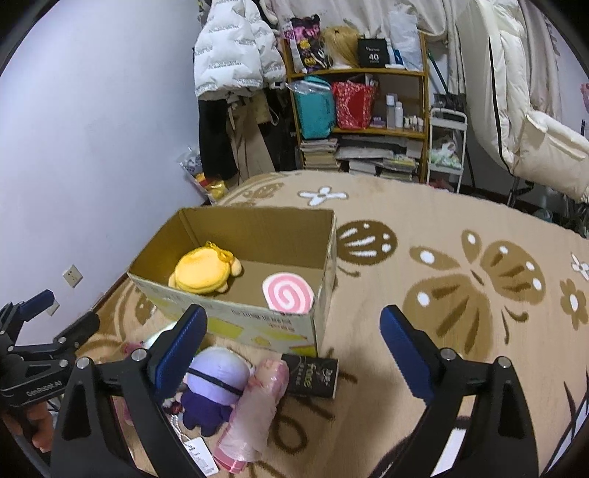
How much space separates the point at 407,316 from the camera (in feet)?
0.844

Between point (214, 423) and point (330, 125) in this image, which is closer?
point (214, 423)

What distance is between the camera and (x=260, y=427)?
0.154 meters

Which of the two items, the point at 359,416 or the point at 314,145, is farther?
the point at 314,145

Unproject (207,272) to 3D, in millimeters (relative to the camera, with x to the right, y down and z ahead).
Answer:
(-124, 41, 311)

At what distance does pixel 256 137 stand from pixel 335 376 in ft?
3.827

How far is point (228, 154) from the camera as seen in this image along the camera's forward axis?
1.097 metres

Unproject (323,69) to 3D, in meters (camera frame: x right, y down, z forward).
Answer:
(0.147, -0.871, 0.882)

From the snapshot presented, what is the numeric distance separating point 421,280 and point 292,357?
0.694ft

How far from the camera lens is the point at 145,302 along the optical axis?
1.130 feet

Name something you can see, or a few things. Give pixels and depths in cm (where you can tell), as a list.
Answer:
- white padded chair [523,110]
- pink swirl roll plush [289,292]: 25.0 cm
- purple plush [215,385]: 18.6 cm
- yellow plush [204,270]: 31.2 cm
- open cardboard box [235,323]: 21.7 cm
- pink wrapped roll [254,407]: 16.6 cm

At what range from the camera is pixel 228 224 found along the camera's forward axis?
0.325m

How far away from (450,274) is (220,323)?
1.084 ft

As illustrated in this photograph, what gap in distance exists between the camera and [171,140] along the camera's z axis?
1.043 m

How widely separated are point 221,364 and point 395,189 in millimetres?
504

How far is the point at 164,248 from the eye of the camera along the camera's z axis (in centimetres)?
30.2

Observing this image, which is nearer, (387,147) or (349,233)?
(349,233)

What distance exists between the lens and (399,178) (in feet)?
3.610
